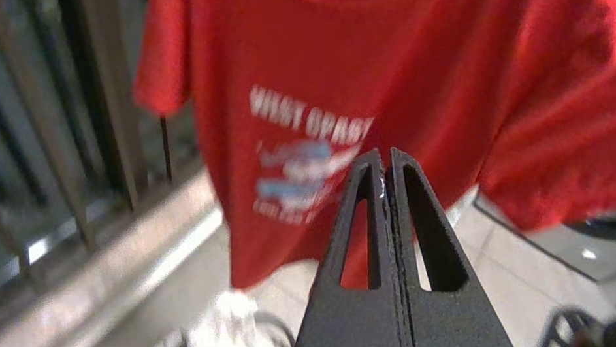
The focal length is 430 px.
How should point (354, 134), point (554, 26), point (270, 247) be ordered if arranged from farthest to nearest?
point (270, 247) > point (354, 134) > point (554, 26)

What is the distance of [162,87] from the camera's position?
21.03 inches

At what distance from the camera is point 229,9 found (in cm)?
45.0

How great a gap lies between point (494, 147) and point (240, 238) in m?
0.40

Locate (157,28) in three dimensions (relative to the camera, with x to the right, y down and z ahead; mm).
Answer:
(-164, -161, 489)

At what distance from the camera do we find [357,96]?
0.43 meters

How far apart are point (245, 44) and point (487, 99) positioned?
0.830ft

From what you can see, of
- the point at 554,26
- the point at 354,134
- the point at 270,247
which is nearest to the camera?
the point at 554,26

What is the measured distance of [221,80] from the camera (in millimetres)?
520

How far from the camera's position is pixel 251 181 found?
0.57 m

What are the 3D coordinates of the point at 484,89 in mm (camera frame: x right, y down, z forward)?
(163, -79, 383)

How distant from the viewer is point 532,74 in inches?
14.13

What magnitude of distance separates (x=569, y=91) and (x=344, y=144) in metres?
0.23

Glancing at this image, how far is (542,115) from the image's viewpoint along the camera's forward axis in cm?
36.1

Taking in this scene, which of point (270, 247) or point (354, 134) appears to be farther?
point (270, 247)

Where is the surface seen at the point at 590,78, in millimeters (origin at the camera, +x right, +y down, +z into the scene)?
(228, -77, 325)

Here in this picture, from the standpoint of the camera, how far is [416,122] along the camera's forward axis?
16.97 inches

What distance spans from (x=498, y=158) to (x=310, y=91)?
20.3cm

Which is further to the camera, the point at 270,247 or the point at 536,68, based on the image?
the point at 270,247

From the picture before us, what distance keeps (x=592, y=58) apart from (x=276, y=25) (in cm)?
28.3

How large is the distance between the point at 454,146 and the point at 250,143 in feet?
0.80

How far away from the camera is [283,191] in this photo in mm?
558

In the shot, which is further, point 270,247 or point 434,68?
point 270,247
